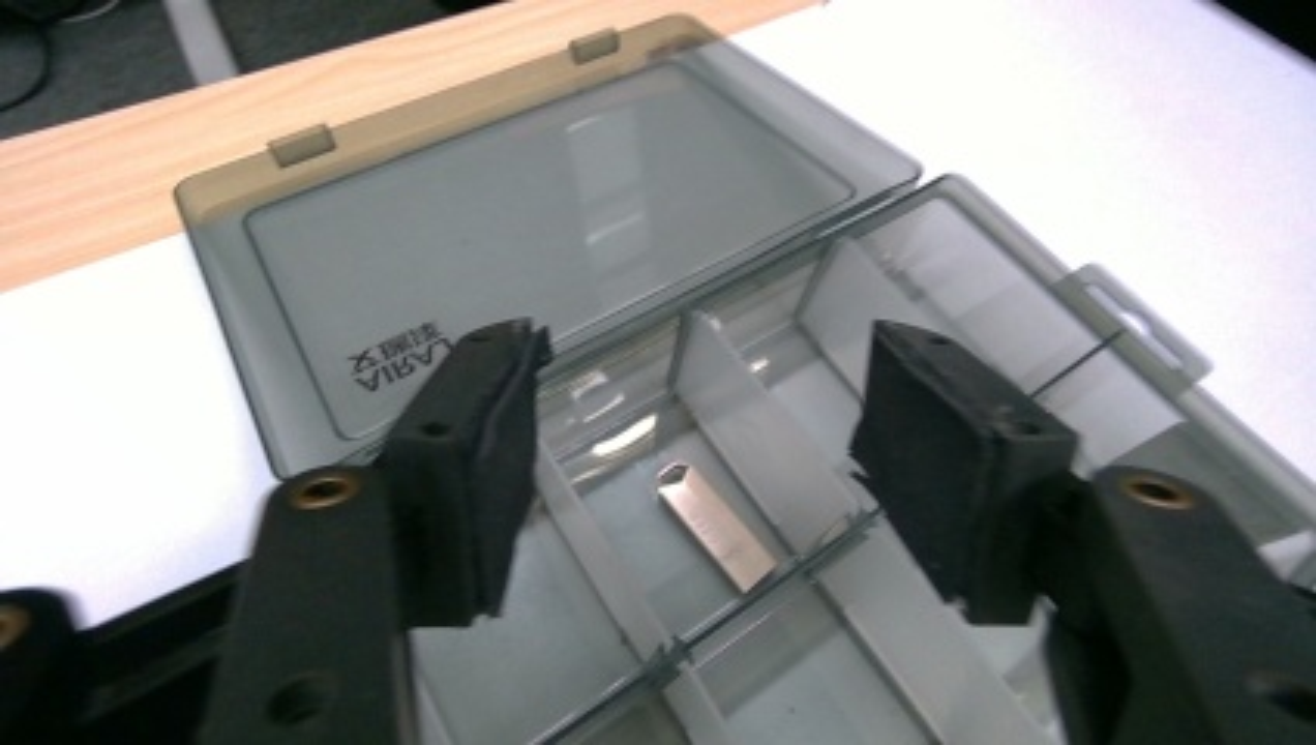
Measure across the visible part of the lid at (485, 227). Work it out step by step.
True span: about 20.2 cm
Endpoints: (232, 337), (802, 92)
Span in the image = sqrt((802 - 232)^2 + (337 - 92)^2) = 620 px
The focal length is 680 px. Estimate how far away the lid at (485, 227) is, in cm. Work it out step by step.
Distance from the camera = focal length * true span / span in the image = 680 * 20.2 / 620 = 22.2 cm
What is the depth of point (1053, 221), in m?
0.251
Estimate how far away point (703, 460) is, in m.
0.188
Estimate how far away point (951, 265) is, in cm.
20.8
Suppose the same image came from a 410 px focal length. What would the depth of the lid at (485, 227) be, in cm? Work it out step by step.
Distance from the camera = focal length * true span / span in the image = 410 * 20.2 / 620 = 13.4 cm
